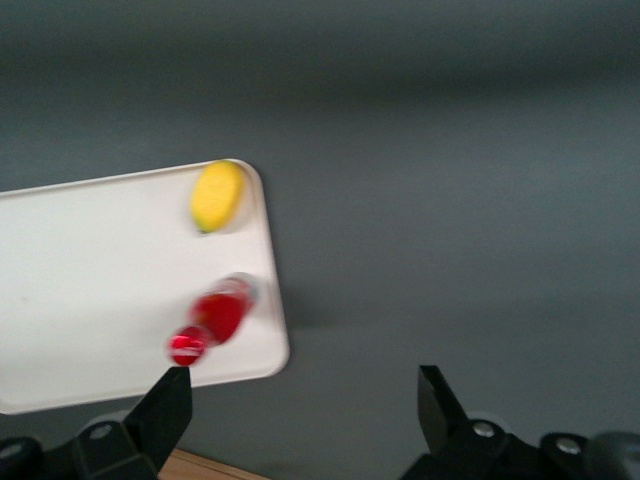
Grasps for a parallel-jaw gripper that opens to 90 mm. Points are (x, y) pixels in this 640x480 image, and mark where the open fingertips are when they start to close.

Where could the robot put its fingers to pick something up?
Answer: [[191, 181], [247, 211]]

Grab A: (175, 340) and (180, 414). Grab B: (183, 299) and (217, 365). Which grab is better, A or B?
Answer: B

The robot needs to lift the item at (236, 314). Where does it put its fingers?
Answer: [[202, 293], [206, 369]]

